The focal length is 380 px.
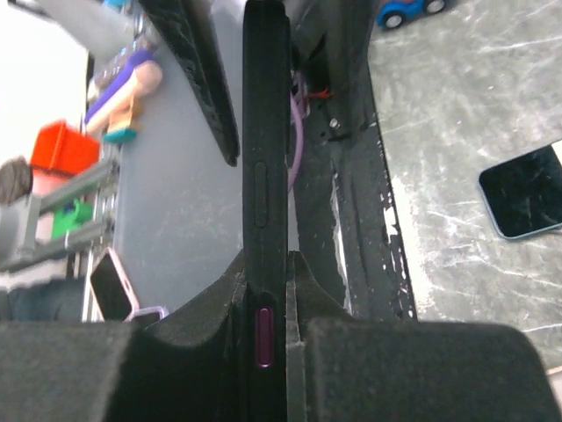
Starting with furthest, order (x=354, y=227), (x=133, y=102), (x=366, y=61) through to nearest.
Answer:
(x=133, y=102)
(x=366, y=61)
(x=354, y=227)

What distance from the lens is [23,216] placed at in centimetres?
83.7

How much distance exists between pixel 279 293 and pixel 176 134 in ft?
2.013

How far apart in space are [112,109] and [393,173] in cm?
59.7

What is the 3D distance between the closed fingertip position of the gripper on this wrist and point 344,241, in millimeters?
282

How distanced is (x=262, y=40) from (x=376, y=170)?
339mm

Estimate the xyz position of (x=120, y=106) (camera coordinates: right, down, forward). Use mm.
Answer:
(-316, -206, 753)

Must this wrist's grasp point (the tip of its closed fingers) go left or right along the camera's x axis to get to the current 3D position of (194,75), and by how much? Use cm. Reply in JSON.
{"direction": "left", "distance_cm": 2.5}

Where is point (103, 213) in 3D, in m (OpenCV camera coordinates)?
(-0.341, 0.004, 0.733)

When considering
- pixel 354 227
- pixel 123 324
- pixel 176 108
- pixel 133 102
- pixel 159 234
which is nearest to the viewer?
pixel 123 324

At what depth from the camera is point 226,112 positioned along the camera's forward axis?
0.134 meters

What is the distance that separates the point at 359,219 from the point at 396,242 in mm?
50

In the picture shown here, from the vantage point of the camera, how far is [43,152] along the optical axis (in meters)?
2.071

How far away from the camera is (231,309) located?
0.290ft

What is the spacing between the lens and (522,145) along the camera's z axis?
346mm

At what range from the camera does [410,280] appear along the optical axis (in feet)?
1.224

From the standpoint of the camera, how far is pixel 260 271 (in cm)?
10.2

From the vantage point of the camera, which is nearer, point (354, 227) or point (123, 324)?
point (123, 324)

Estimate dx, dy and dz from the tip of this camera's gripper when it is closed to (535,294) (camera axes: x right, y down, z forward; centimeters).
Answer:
(21.5, 5.1, 16.1)

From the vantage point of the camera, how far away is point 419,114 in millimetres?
414

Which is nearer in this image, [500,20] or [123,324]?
[123,324]

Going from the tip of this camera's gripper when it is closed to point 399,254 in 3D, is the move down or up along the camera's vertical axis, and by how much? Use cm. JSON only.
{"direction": "down", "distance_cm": 2.6}

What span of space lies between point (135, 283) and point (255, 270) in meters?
0.571

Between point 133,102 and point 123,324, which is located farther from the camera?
point 133,102

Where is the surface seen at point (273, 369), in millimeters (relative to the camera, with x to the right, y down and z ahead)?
(-2, 41, 98)

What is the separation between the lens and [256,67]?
10.4 centimetres

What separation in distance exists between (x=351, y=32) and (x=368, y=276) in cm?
31.4
